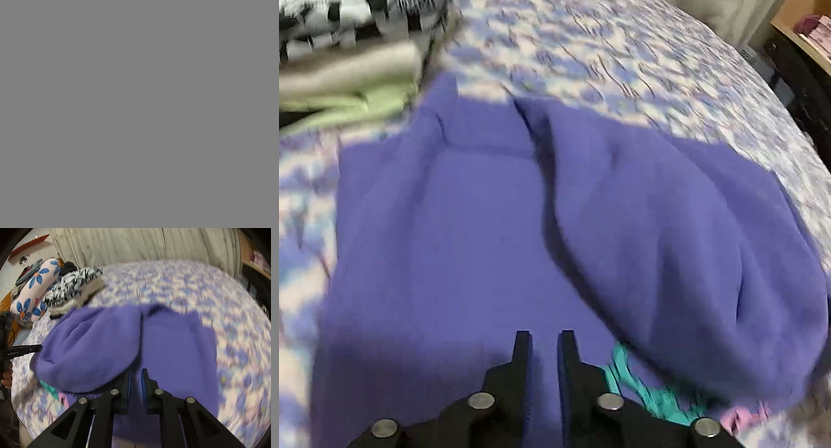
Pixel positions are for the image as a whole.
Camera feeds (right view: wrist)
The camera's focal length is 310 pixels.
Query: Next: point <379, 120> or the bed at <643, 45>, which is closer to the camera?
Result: point <379, 120>
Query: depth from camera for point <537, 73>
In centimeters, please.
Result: around 36.2 cm
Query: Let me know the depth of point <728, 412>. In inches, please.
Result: around 6.4 in
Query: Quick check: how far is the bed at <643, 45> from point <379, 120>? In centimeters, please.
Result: around 51.2 cm
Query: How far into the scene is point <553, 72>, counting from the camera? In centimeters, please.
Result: around 37.3 cm
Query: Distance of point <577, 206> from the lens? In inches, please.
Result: around 7.3 in
